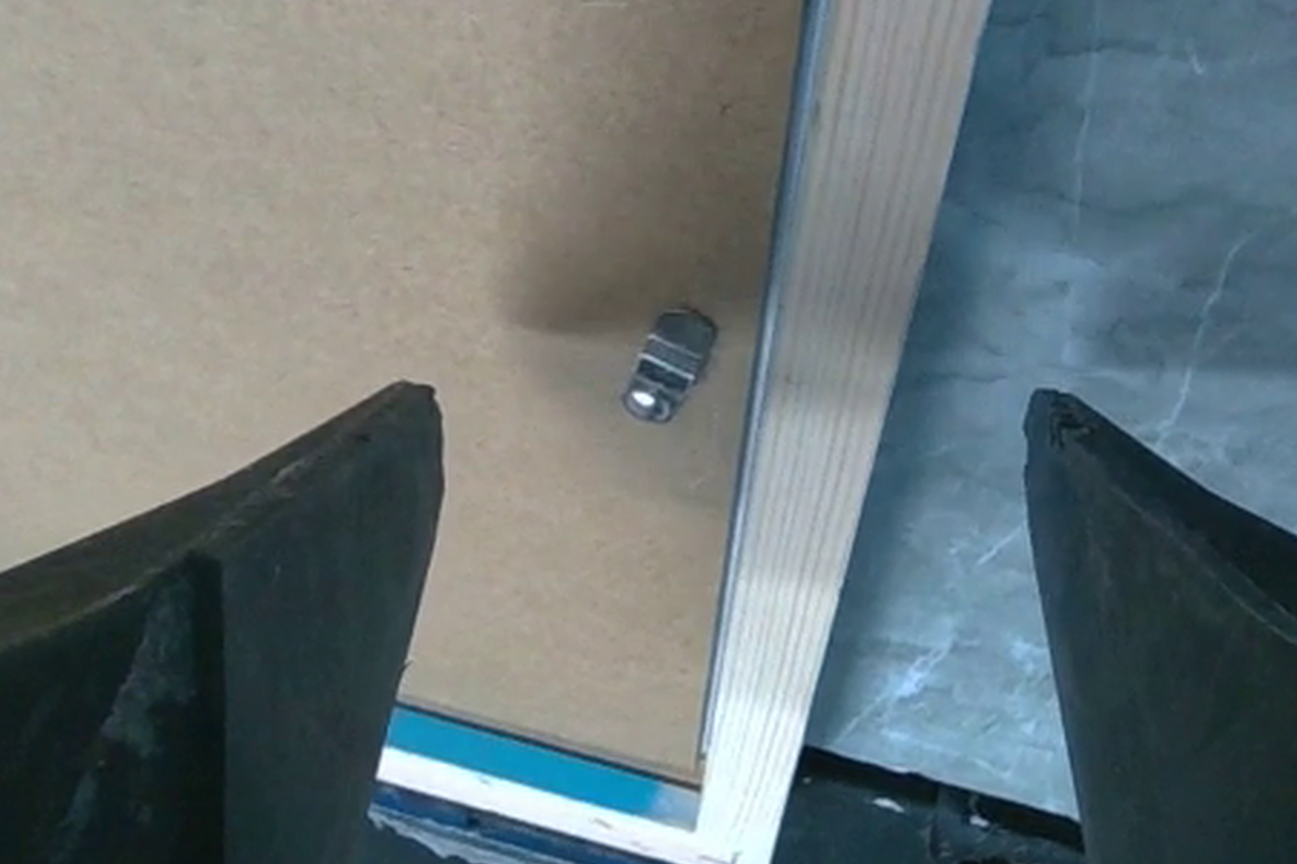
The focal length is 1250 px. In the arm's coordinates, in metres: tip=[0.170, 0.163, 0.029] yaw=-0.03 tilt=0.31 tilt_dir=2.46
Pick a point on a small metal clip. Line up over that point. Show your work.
Small metal clip: at (681, 337)
Going straight down, the gripper lands at: (753, 347)
Error right in the image ~ -0.010 m
Error up in the image ~ -0.001 m
Image right, in the arm's axes = (cos(yaw), sin(yaw)) = (cos(-0.03), sin(-0.03)) = (1.000, -0.030)
Image up, in the arm's axes = (-sin(yaw), cos(yaw)) = (0.030, 1.000)
Move = error right * image right + error up * image up = -0.010 * (1.000, -0.030) + (-0.001) * (0.030, 1.000) = (-0.010, -0.001) m
Target = tip + move = (0.170, 0.163) + (-0.010, -0.001) = (0.160, 0.162) m
Distance to move = sqrt((-0.010)**2 + (-0.001)**2) = 0.010 m
Lined up before moving (within 0.02 m)? 0.010 < 0.02, so yes
